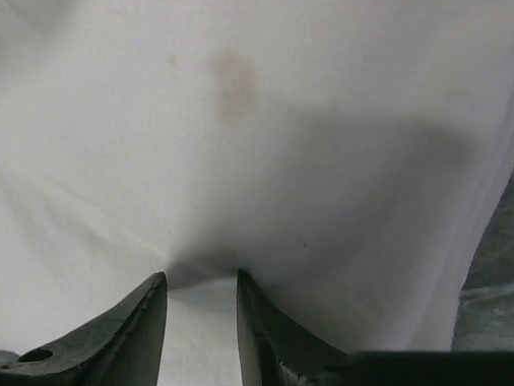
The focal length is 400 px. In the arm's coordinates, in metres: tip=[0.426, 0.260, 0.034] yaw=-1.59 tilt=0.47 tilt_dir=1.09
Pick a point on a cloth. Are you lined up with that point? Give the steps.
Cloth: pixel (320, 141)
Where the gripper would land: (201, 278)
Offset right in the picture ≈ 0.034 m
Offset up in the picture ≈ 0.059 m
Picture right, in the arm's axes = (cos(yaw), sin(yaw)) = (cos(-1.59), sin(-1.59)) = (-0.019, -1.000)
Picture up, in the arm's axes = (-sin(yaw), cos(yaw)) = (1.000, -0.019)
Move = offset right × picture right + offset up × picture up = 0.034 × (-0.019, -1.000) + 0.059 × (1.000, -0.019) = (0.058, -0.035) m
Target = tip + move = (0.426, 0.260) + (0.058, -0.035) = (0.484, 0.225) m
Distance to move = √(0.058² + (-0.035)²) = 0.068 m
Lined up (within 0.02 m)? 0.068 ≥ 0.02, so no
